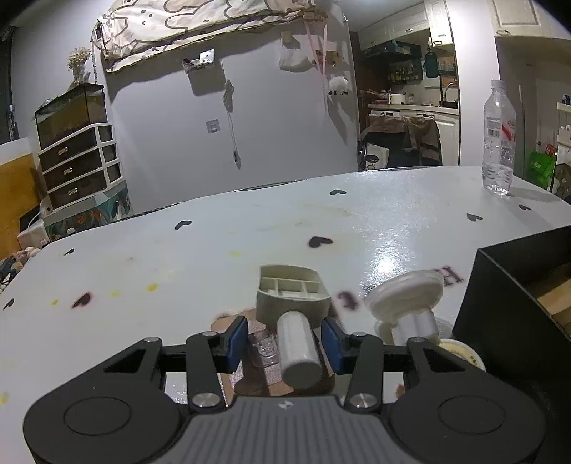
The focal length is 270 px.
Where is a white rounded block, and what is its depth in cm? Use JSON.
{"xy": [300, 366], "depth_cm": 10.8}
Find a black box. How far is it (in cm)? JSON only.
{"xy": [504, 332], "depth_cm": 10.3}
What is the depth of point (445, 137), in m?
1.704
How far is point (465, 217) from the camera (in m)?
0.306
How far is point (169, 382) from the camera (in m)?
0.155
